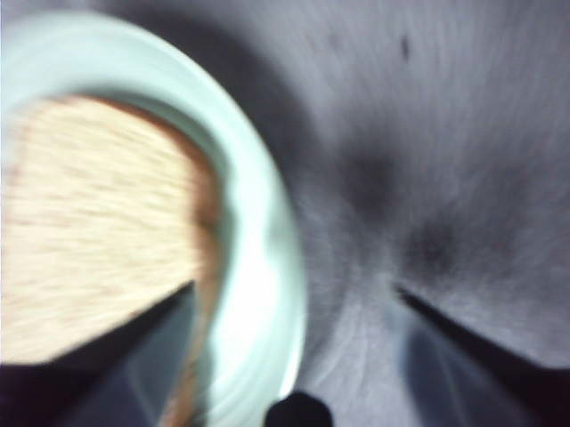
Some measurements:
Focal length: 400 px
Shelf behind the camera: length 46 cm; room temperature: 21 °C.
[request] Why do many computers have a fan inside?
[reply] A fan moves air through the computer to keep its parts from overheating.
[request] Where along the depth axis is the spot at pixel (453, 295), counting from the camera (centimeters)?
[reply] Roughly 14.0 cm
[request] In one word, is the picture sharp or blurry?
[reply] Blurry
[request] Give an estimate of the distance between the spot at pixel (235, 17) and the bread @ (97, 221). Measure in centimeters.
[reply] Roughly 10.2 cm
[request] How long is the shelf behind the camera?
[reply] The shelf behind the camera is 46 cm long.
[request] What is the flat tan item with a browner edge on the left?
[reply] A slice of bread
[request] What's the z-distance of the bread @ (97, 221) from the camera (centimeters)?
[reply] Roughly 17.1 cm
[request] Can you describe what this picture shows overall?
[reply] A slice of bread sits on a pale green plate at the left, resting on a dark grey surface with some darker smudges. Two blurry gripper fingers reach in from the bottom edge. The rest of the surface to the right is mostly empty.
